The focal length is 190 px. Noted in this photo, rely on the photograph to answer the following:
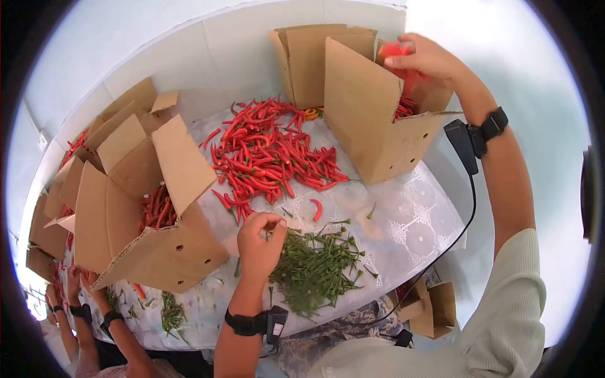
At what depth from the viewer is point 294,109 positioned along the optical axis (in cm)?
55.9

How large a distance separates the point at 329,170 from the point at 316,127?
0.558 feet

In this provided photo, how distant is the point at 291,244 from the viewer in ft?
1.187

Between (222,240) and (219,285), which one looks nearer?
(219,285)

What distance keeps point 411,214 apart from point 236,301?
15.46 inches

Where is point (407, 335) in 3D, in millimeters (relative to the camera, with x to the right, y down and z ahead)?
(256, 344, 326)

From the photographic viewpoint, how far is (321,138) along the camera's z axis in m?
0.511

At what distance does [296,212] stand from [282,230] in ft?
0.352

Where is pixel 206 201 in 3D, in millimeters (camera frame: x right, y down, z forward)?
(-234, 16, 434)

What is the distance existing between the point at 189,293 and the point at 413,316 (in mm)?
1073

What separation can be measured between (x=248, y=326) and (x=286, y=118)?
0.550m

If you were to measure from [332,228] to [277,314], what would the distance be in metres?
0.199

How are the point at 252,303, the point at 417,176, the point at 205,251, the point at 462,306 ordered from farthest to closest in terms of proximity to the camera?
the point at 462,306 → the point at 417,176 → the point at 205,251 → the point at 252,303

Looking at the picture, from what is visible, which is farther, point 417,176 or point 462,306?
point 462,306

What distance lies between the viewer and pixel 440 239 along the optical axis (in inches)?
13.86

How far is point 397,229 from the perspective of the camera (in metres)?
0.372

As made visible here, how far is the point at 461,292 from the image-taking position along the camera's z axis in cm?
72.6

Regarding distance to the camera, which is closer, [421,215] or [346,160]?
[421,215]

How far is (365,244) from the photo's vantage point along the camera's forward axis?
363mm

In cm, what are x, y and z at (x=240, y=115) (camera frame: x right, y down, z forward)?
(-18.3, -23.4, 52.0)

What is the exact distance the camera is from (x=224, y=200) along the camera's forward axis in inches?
16.61

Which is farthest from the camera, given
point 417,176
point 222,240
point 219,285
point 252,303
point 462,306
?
point 462,306

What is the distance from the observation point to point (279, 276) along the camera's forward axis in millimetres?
336
